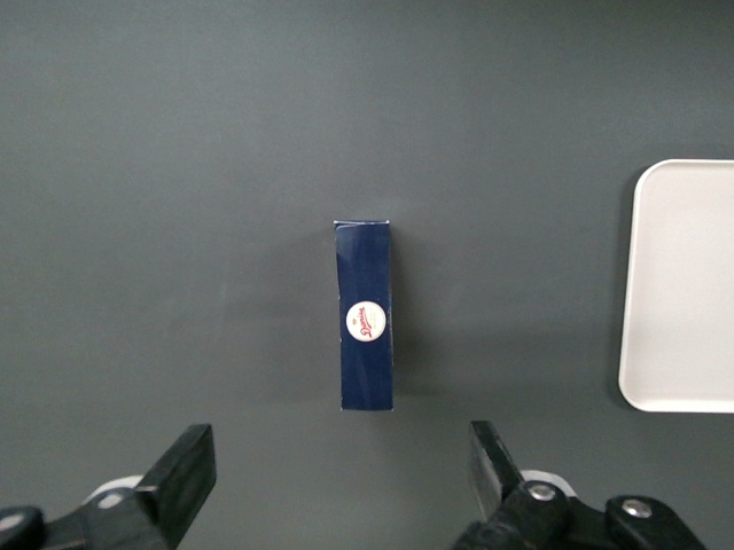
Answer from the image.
1. The cookie box or the point at (525, 131), which one's closer?
the cookie box
2. What distance separates the pale pinkish tray from the camera? Report lengths in inches. No need to be exact.
18 inches
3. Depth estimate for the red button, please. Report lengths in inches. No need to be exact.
no red button in view
4. Camera distance of the point at (270, 41)? Report lengths in inches. No need to be exact.
17 inches
